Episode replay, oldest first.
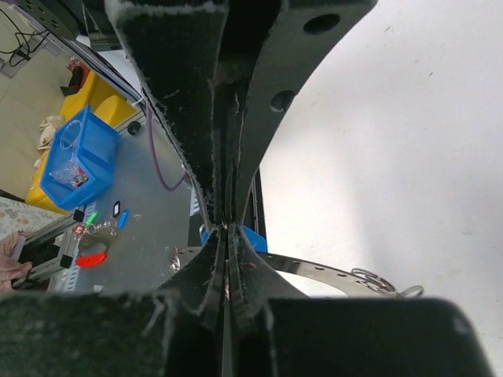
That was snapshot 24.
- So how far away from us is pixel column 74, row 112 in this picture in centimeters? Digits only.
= 269.6
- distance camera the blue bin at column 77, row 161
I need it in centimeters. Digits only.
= 76.7
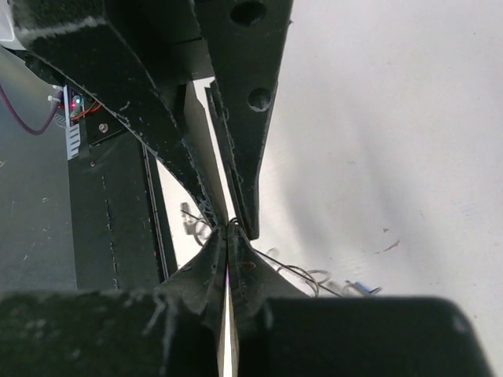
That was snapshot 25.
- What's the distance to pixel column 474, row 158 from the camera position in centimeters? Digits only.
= 33.4
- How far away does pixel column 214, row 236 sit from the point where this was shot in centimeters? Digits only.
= 12.5
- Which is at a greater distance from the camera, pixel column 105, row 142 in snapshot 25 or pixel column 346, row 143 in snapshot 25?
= pixel column 105, row 142 in snapshot 25
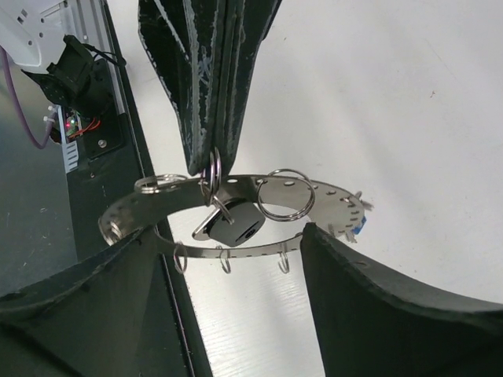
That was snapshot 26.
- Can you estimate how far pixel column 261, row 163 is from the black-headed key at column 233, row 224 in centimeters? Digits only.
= 35.1
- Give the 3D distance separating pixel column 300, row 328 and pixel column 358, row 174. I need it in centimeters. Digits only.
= 21.0
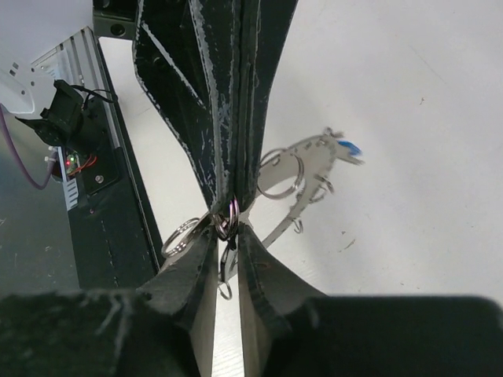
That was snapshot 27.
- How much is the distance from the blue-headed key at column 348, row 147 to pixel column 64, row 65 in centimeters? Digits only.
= 62.5
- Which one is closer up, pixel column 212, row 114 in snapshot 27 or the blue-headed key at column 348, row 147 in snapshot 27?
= pixel column 212, row 114 in snapshot 27
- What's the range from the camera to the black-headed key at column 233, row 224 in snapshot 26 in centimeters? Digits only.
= 14.4
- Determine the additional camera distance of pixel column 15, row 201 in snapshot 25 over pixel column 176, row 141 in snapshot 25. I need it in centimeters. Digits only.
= 41.3
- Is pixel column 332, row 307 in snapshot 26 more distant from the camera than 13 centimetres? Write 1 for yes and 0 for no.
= 0
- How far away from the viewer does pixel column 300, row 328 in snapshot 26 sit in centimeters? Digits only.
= 41.0
